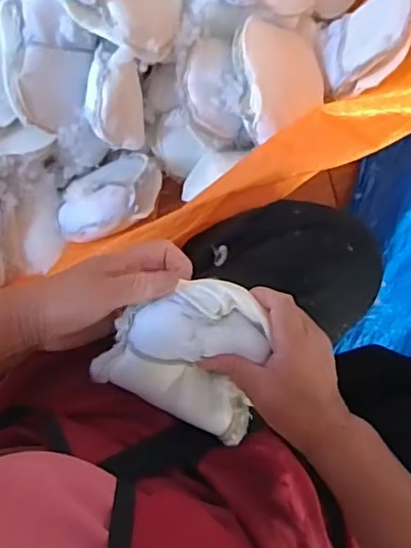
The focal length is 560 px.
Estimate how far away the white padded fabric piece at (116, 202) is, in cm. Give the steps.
Edges: (59, 227), (161, 172)
Actual size ≈ 17.0 cm
Apparent size = √((161 - 59)² + (227 - 172)²) = 116 px
Depth = focal length · actual size / apparent size = 560 · 17.0 / 116 = 82.1 cm
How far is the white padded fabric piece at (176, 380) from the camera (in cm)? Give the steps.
Edges: (94, 358), (247, 431)
Actual size ≈ 13.3 cm
Apparent size = √((247 - 94)² + (431 - 358)²) = 170 px
Depth = focal length · actual size / apparent size = 560 · 13.3 / 170 = 43.8 cm
